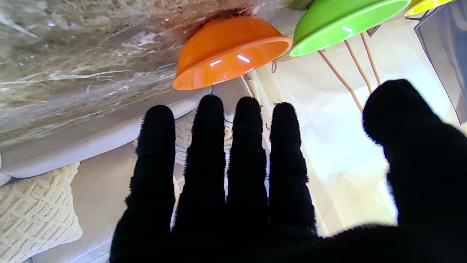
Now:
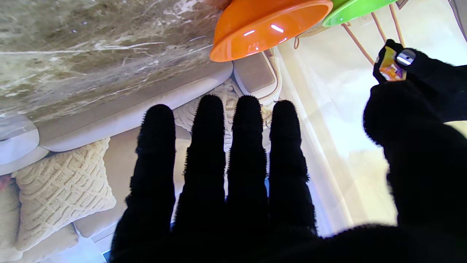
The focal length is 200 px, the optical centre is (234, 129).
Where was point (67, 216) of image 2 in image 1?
[25, 250]
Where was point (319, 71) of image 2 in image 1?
[297, 93]
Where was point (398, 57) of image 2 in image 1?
moved
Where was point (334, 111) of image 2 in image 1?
[311, 133]
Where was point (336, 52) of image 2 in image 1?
[312, 75]
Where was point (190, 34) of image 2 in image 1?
[158, 63]
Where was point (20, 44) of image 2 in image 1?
out of view
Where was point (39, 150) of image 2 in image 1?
[1, 176]
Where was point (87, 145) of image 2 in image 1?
[54, 170]
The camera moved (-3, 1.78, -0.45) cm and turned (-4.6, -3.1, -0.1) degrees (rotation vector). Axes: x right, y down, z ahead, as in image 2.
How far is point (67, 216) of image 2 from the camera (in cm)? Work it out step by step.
Same point in image 1: (25, 250)
Lens distortion: too large to triangulate
Depth by eye ≈ 44.6 cm
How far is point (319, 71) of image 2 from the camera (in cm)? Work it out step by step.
Same point in image 1: (297, 93)
Lens distortion: small
Corrected for the turn = (297, 93) rotated by (4.6, 3.1, 0.1) degrees = (310, 75)
Shift in x = 310 - 319 = -9 px, too small to triangulate
Depth by eye ≈ 58.9 cm
